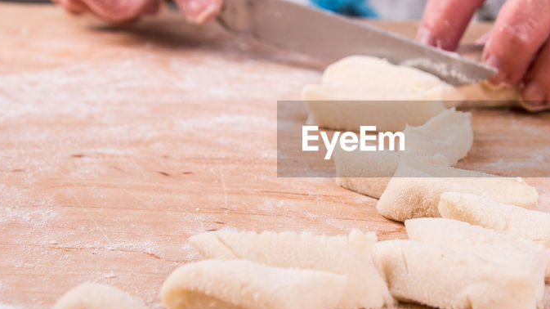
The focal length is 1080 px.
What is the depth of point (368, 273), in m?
0.273
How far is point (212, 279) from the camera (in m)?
0.262
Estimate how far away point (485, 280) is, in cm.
26.5
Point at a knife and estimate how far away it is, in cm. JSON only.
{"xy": [315, 29], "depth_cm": 45.2}
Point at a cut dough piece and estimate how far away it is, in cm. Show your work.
Position in the image: (306, 258)
Endpoints: (190, 237), (385, 283)
Apparent span = √((385 − 190)² + (283 − 237)²) = 200 px
Real span ≈ 5.2 cm
Depth = focal length × real span / apparent span = 1080 × 5.2 / 200 = 28.1 cm
